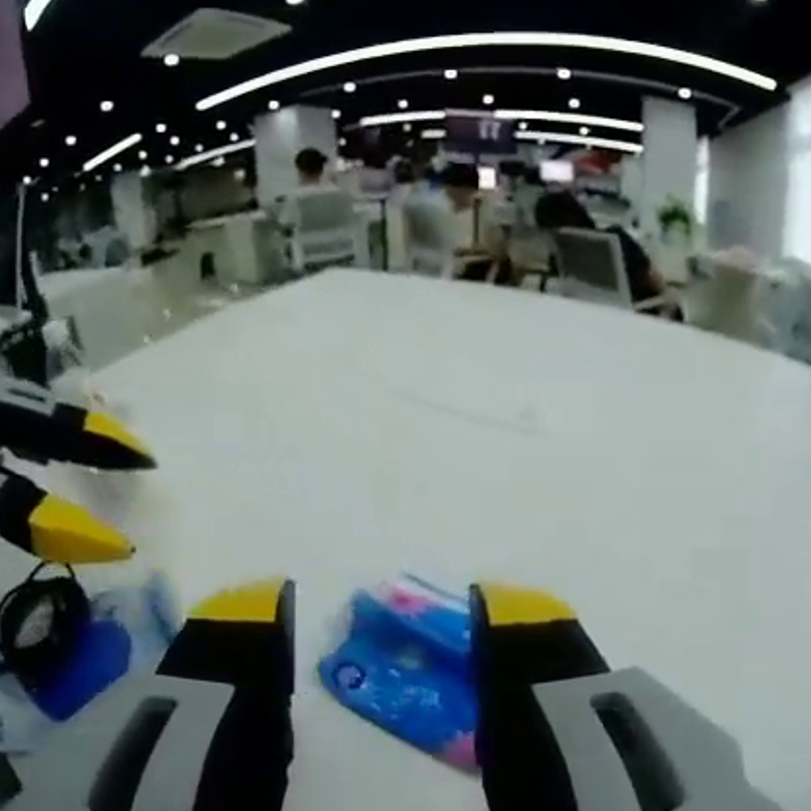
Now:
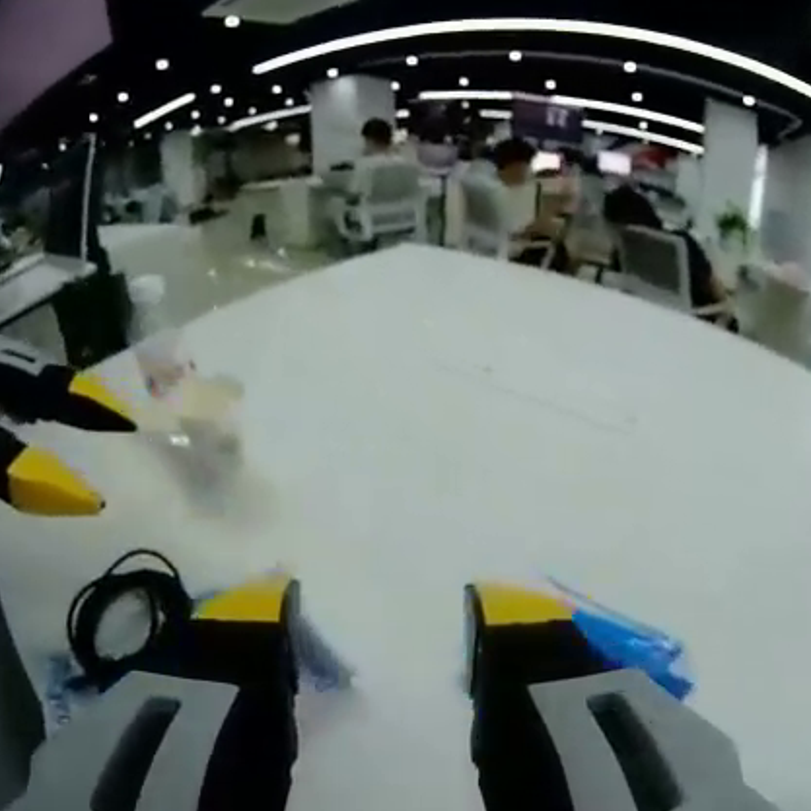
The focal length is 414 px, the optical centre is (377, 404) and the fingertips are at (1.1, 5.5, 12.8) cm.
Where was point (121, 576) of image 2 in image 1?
[42, 582]
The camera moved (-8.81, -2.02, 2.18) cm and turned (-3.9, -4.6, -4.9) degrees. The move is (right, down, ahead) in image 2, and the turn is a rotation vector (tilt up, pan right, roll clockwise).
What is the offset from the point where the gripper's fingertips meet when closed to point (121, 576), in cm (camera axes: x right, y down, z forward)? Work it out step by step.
In image 1: (42, 582)
Lens distortion: too large to triangulate
Estimated depth: about 25.2 cm
Right of the camera: about -19.6 cm
Down from the camera: about 13.2 cm
Offset = (right, down, depth) - fingertips = (-19.6, 13.2, 25.2) - (1.1, 5.5, 12.8) = (-20.7, 7.7, 12.4) cm
Between the fingers? no
